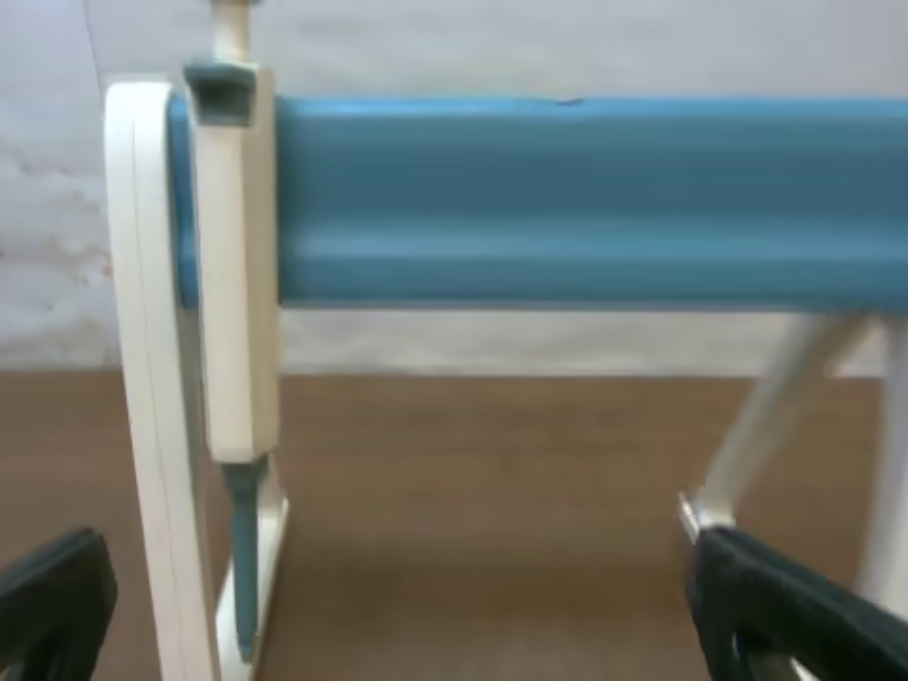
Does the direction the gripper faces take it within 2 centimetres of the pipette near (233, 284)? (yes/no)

no

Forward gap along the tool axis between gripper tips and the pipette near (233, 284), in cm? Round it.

11

